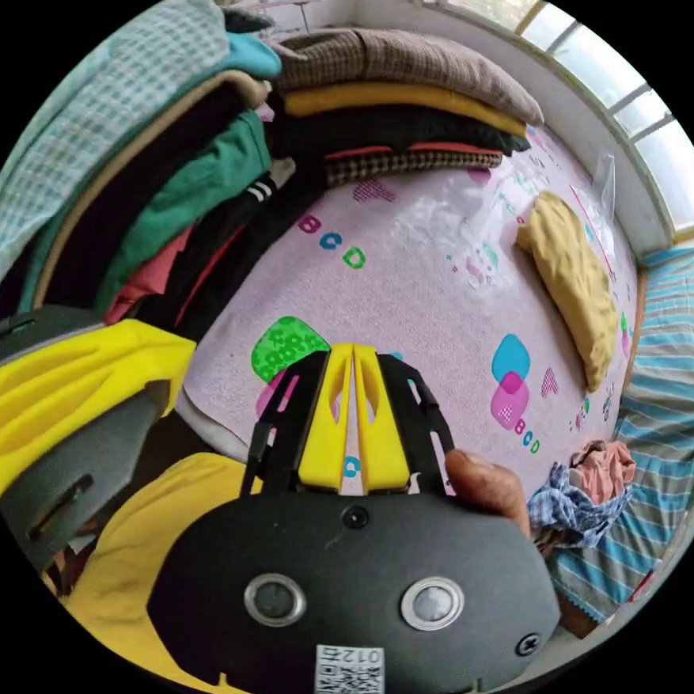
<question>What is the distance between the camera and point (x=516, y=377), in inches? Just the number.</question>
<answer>15.6</answer>
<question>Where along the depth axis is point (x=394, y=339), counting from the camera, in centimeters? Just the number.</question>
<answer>36.2</answer>
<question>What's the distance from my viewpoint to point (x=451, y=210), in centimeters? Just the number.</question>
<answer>38.2</answer>
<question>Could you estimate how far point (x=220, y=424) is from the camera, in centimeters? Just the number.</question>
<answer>30.9</answer>
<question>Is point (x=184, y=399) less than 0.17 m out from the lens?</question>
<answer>No</answer>
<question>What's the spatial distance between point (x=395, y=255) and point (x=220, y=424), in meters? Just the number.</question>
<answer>0.407</answer>
